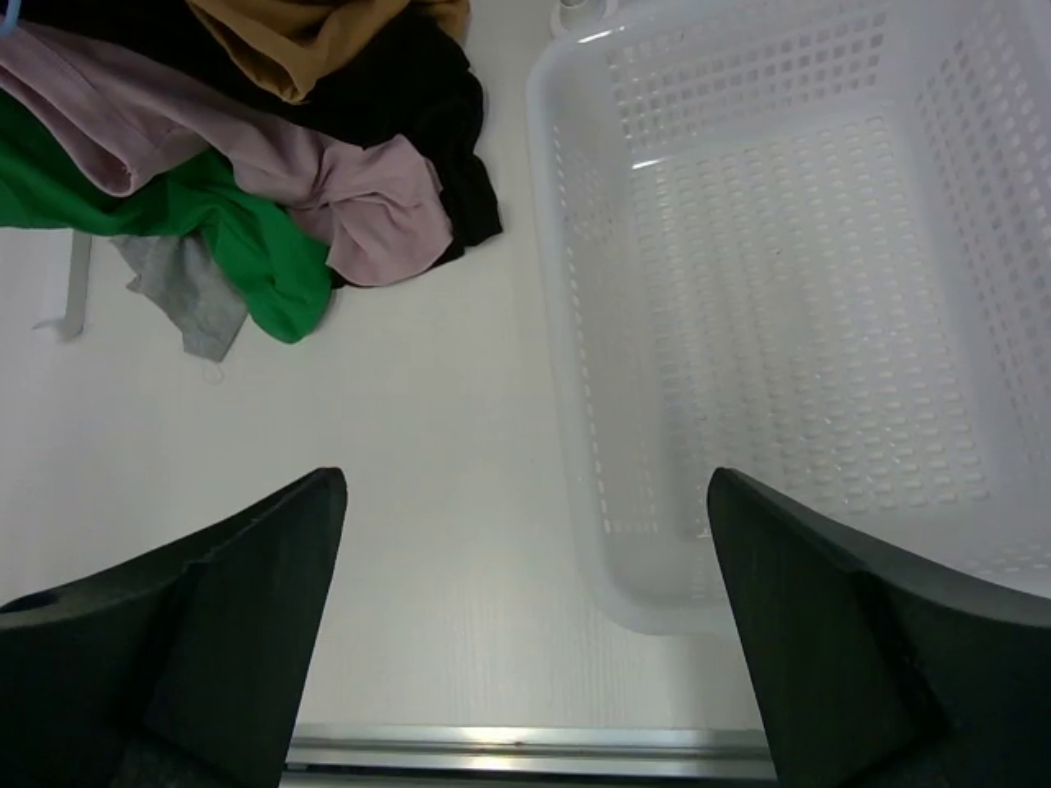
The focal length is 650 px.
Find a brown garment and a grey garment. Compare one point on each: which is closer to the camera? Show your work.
Brown garment: pixel (286, 45), depth: about 37.9 cm
Grey garment: pixel (181, 278), depth: about 54.5 cm
Depths: 37.9 < 54.5
Closer to the camera: brown garment
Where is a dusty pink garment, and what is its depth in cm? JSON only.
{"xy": [128, 115], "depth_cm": 40.5}
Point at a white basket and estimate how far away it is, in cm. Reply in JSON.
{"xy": [793, 192], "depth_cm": 43.2}
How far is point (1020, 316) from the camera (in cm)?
34.4
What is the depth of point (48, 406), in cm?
59.8
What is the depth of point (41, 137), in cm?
41.1
